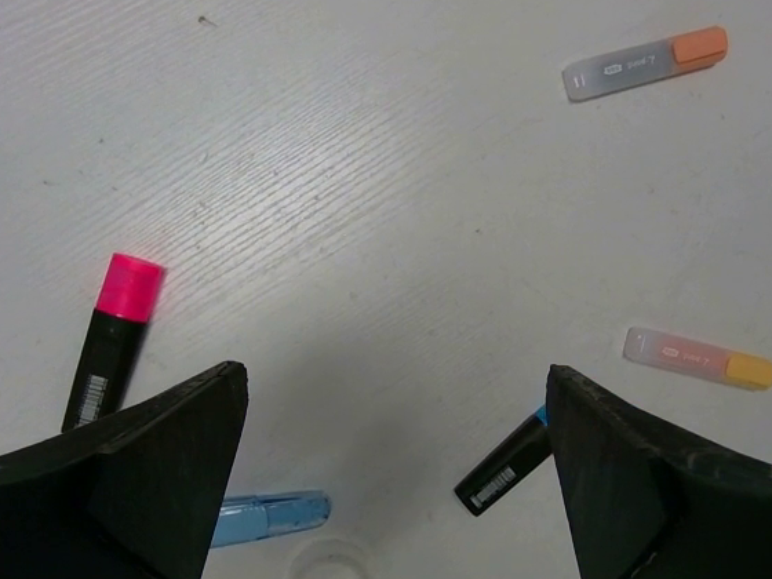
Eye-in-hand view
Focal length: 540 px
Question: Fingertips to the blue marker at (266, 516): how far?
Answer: approximately 214mm

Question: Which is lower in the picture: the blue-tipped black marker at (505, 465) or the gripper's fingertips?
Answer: the blue-tipped black marker at (505, 465)

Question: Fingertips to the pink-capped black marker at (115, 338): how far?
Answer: approximately 210mm

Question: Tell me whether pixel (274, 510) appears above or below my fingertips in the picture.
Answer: below

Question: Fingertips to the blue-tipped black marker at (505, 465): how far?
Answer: approximately 224mm

